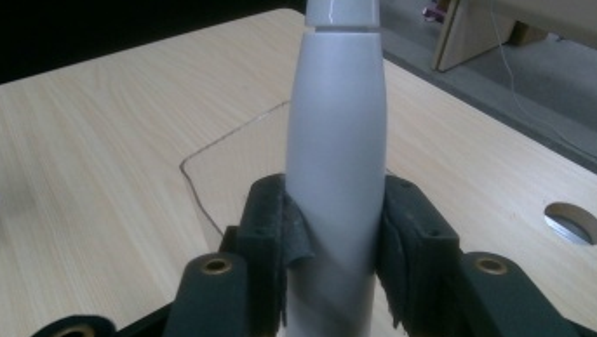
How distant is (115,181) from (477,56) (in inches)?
82.53

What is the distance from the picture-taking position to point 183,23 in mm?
665

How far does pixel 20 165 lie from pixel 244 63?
0.296 meters

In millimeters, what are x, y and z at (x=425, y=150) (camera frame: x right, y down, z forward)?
(138, -20, 412)

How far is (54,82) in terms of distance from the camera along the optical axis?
485mm

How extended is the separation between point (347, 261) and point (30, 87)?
534 millimetres

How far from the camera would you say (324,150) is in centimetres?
8.5

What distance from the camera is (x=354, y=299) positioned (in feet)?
0.309

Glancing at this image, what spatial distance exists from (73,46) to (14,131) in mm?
229

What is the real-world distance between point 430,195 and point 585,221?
0.484ft

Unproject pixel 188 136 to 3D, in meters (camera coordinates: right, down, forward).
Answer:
(-0.120, -0.035, 0.415)

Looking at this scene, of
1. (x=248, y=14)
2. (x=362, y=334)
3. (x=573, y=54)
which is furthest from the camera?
(x=573, y=54)

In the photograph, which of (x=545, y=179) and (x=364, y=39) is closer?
(x=364, y=39)

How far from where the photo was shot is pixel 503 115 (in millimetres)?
1658

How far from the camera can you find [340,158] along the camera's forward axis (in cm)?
8.5

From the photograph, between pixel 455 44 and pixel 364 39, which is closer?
pixel 364 39

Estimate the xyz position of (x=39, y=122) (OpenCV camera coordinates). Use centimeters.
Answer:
(-29.3, -5.2, 42.4)

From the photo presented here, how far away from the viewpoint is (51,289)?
281 millimetres

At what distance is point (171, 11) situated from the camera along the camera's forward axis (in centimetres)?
64.2

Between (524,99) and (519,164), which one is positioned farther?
(524,99)

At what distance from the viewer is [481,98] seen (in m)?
1.748

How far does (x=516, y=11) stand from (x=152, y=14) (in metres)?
1.465

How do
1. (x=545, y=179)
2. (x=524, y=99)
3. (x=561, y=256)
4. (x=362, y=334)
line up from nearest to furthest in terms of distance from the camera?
(x=362, y=334), (x=561, y=256), (x=545, y=179), (x=524, y=99)
